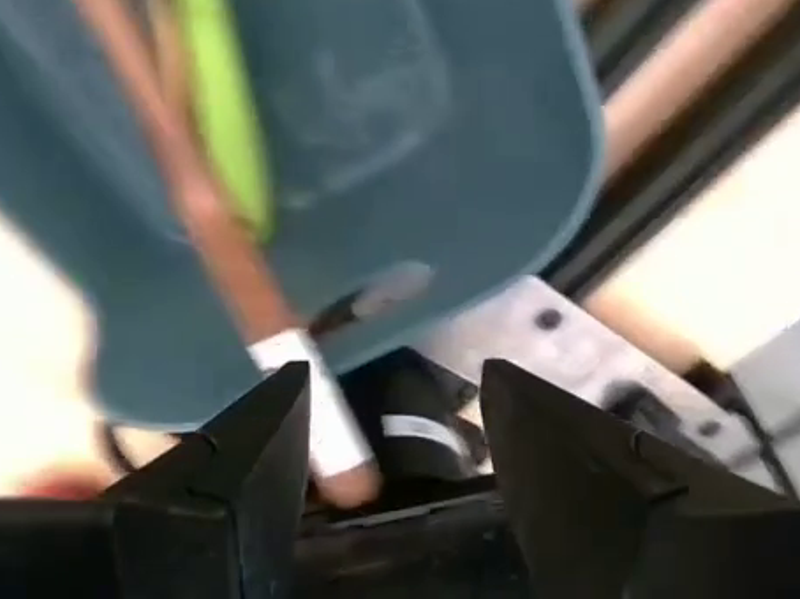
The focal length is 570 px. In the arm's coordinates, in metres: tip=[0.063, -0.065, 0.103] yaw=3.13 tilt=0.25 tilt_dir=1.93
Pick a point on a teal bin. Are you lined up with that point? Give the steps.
Teal bin: pixel (416, 60)
Spot straight below the gripper: (339, 156)
Error right in the image ≈ 0.025 m
Error up in the image ≈ 0.033 m
Image right, in the arm's axes = (cos(yaw), sin(yaw)) = (cos(3.13), sin(3.13)) = (-1.000, 0.012)
Image up, in the arm's axes = (-sin(yaw), cos(yaw)) = (-0.012, -1.000)
Move = error right × image right + error up × image up = 0.025 × (-1.000, 0.012) + 0.033 × (-0.012, -1.000) = (-0.025, -0.033) m
Target = tip + move = (0.063, -0.065) + (-0.025, -0.033) = (0.038, -0.098) m
Distance to move = √((-0.025)² + (-0.033)²) = 0.041 m
Lined up (within 0.02 m)? 0.041 ≥ 0.02, so no
